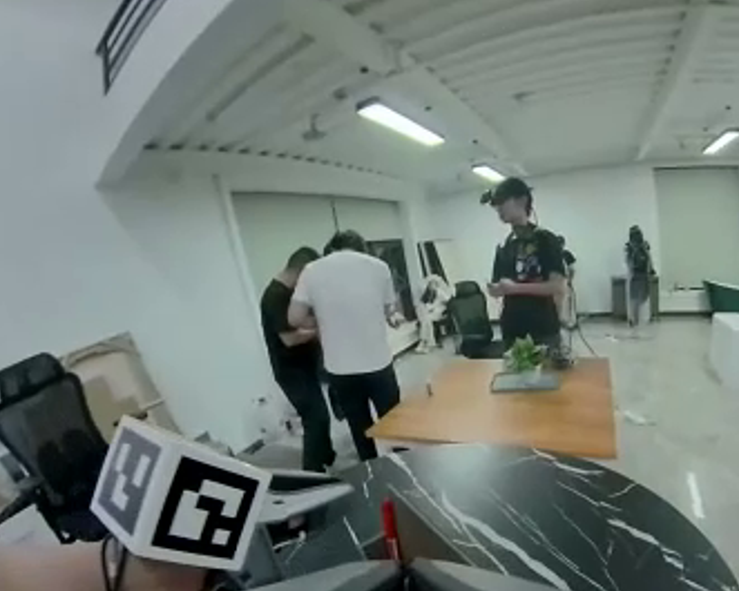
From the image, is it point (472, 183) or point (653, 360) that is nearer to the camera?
point (653, 360)

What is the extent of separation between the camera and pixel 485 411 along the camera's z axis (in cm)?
142.1

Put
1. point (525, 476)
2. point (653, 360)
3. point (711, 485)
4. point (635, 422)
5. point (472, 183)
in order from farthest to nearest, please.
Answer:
1. point (472, 183)
2. point (653, 360)
3. point (635, 422)
4. point (711, 485)
5. point (525, 476)

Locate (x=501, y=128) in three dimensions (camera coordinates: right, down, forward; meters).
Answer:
(1.597, -2.200, 4.124)

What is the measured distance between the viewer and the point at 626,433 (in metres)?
2.052

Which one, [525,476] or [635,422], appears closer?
[525,476]

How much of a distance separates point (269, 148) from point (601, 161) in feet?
17.352

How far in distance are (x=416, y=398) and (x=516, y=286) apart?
35.03 inches

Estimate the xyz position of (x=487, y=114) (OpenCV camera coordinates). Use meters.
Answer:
(1.266, -2.099, 3.671)

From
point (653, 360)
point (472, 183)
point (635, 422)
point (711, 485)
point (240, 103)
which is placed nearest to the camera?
point (711, 485)

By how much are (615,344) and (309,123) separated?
465.9 centimetres

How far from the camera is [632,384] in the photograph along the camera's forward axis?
9.164 feet

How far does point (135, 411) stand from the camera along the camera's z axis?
2.371 metres

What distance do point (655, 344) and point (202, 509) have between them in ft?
17.496

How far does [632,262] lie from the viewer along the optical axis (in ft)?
14.654

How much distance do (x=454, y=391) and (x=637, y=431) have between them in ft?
5.695

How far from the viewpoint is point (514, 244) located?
1.984m

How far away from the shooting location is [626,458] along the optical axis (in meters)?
1.772

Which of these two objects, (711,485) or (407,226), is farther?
(407,226)

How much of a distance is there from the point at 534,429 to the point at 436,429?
0.423 m

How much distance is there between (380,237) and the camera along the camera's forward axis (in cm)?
592.1

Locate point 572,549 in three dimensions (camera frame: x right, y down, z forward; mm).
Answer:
(295, 353, 340)

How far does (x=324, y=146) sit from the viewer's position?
13.166 ft
